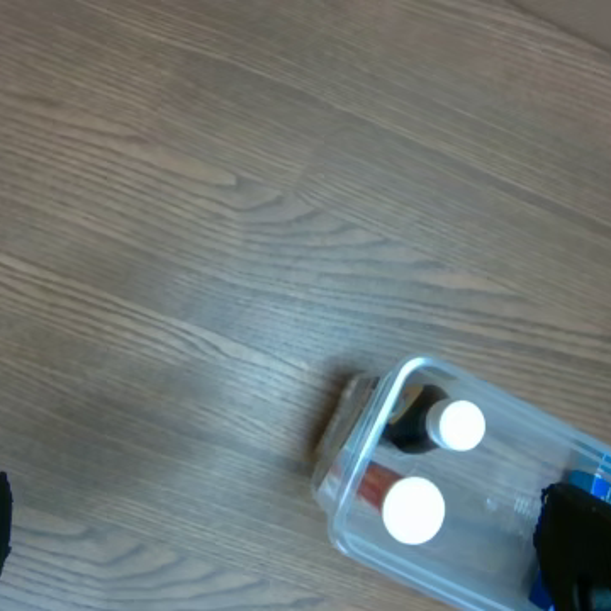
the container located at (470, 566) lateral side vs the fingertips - Right
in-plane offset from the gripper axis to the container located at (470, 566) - 161 millimeters to the right, then 311 millimeters down
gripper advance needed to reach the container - 236 millimeters
